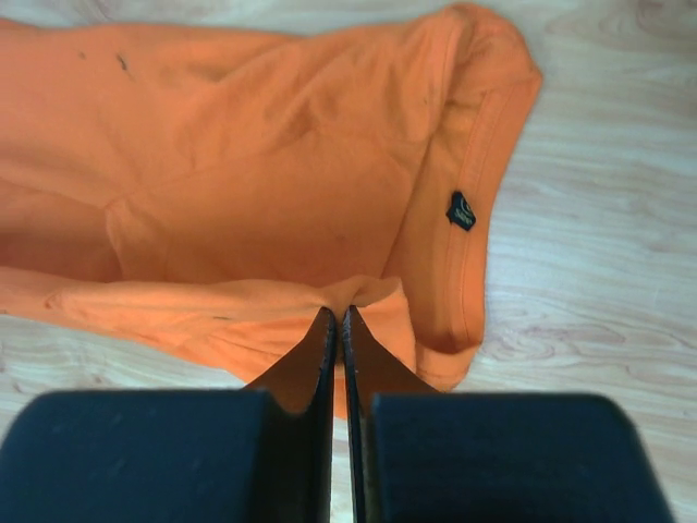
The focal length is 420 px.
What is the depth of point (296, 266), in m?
0.257
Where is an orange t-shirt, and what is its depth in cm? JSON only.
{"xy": [209, 185], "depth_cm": 25.2}
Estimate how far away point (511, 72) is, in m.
0.207
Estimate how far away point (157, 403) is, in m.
0.033
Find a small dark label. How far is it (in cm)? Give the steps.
Position in the image: (461, 215)
Opposite edges: (451, 199), (469, 229)
Size in pixels = sqrt((469 - 451)**2 + (229 - 199)**2) = 35 px
Physical size ~ 1.9 cm
Distance = focal length * physical size / size in pixels = 420 * 1.9 / 35 = 22.8 cm
